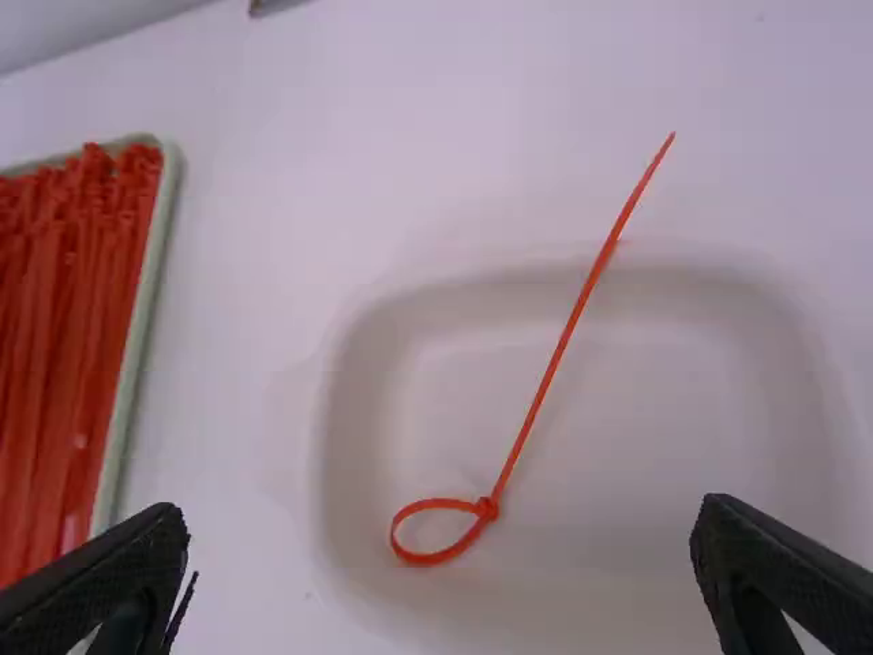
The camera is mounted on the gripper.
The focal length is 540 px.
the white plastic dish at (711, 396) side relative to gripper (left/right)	right
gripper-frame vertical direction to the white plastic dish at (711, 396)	down
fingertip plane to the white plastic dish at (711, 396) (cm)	10.8
